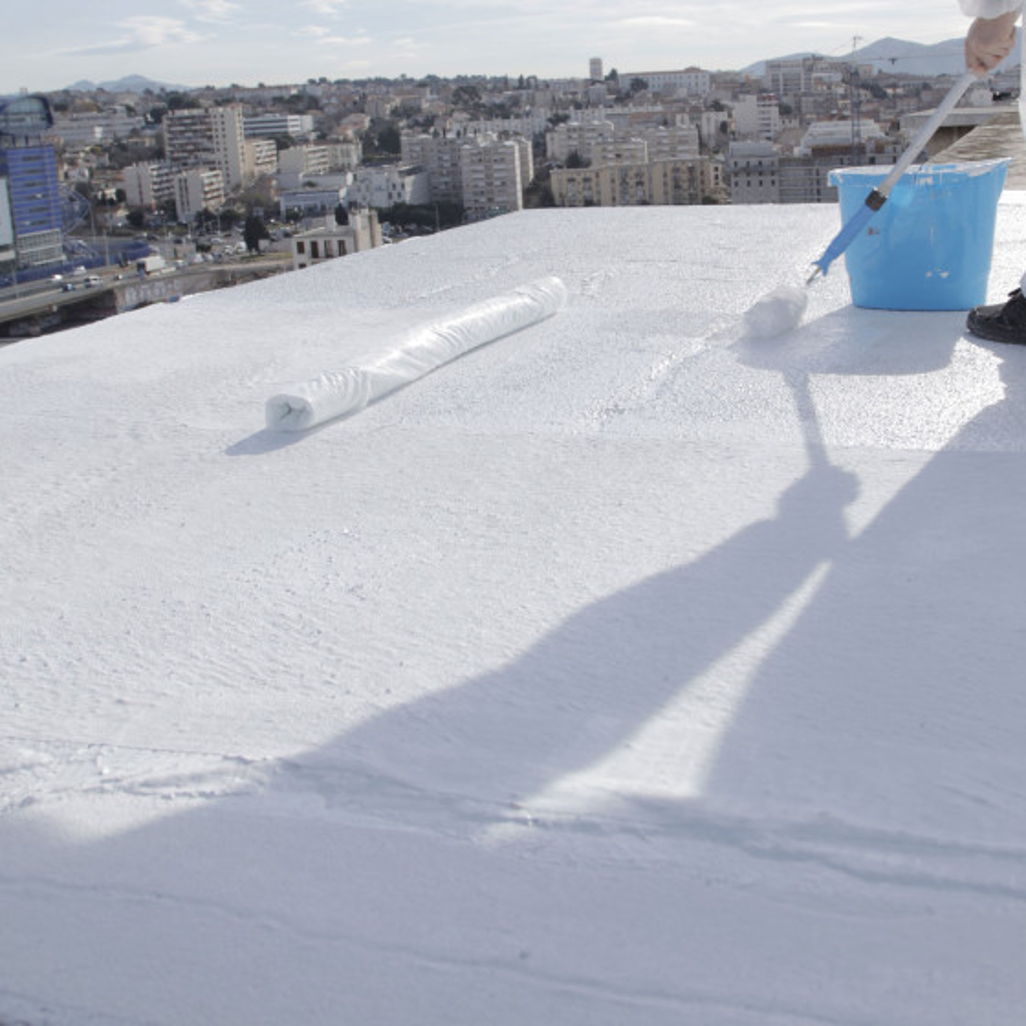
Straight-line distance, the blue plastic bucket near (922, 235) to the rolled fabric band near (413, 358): 1.0 metres.
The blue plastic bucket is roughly 0.4 metres across.
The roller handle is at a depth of 3.4 metres.
